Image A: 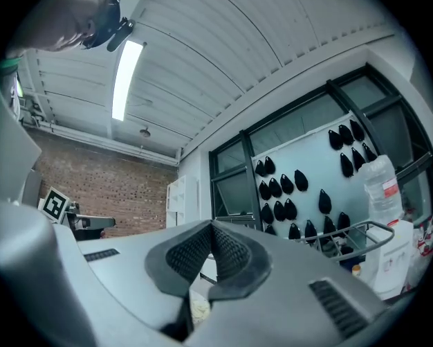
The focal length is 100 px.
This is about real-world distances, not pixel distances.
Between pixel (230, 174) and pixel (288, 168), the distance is 0.95m.
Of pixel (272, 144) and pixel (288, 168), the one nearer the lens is pixel (288, 168).
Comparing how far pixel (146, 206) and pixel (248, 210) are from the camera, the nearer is pixel (248, 210).
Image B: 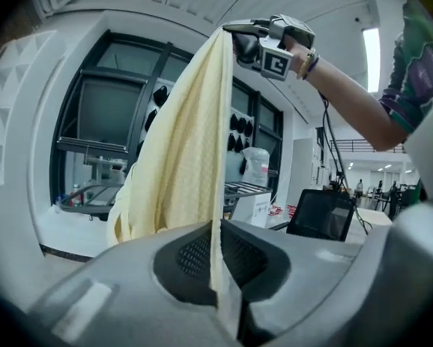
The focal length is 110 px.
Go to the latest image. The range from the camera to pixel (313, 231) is 0.73m.
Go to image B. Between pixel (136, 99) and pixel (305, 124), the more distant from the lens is pixel (305, 124).
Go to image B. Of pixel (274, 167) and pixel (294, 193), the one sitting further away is pixel (274, 167).
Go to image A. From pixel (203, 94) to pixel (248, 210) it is 2.09m.
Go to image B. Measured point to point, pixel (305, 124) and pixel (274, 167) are 1.81m apart.
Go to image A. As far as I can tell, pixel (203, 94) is 1.41m from the camera.
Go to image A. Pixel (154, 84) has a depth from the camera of 1.11m.
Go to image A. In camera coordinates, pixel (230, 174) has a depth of 1.86m.
